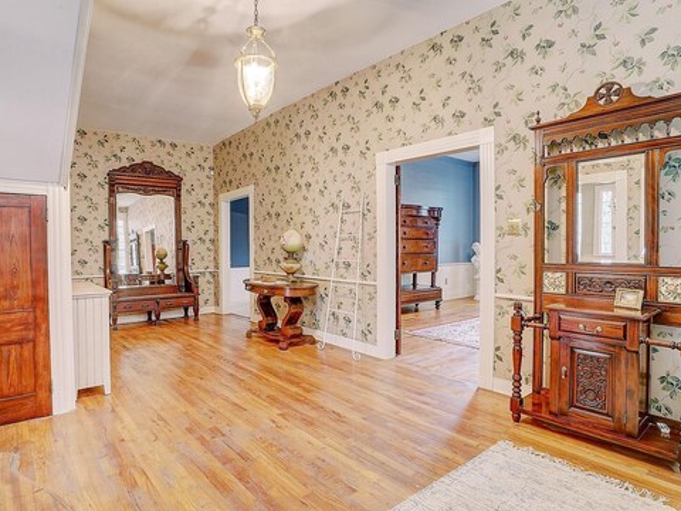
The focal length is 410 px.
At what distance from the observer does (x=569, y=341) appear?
2.54 meters

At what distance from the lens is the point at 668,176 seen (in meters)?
2.50

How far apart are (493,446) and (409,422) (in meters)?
0.52

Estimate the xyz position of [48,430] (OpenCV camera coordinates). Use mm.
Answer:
(-1894, 1137, 2511)

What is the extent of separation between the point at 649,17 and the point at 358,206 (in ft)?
8.66

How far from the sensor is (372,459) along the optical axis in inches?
88.1

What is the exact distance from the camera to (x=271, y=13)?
3083 millimetres

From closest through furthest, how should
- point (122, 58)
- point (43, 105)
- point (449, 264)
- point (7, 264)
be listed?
point (43, 105), point (7, 264), point (122, 58), point (449, 264)

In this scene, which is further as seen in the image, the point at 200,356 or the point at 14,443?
the point at 200,356

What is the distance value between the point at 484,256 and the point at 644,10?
1794 mm

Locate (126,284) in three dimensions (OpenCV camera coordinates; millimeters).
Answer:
(-3246, 441, 5953)

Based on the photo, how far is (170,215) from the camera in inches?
254

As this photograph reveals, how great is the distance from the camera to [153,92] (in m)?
4.52

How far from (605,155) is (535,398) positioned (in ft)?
5.24

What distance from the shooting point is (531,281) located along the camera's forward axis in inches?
122

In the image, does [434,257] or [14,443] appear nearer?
[14,443]

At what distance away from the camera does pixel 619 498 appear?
193 cm

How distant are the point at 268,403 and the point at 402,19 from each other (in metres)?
3.18

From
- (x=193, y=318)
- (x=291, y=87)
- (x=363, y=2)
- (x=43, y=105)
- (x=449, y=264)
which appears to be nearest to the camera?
(x=43, y=105)

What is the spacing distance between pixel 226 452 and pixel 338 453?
637 millimetres

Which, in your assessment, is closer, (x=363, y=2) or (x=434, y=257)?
(x=363, y=2)

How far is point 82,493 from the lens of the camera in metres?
1.85

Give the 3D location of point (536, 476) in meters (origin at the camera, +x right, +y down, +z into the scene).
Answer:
(0.97, 1.10, 2.10)
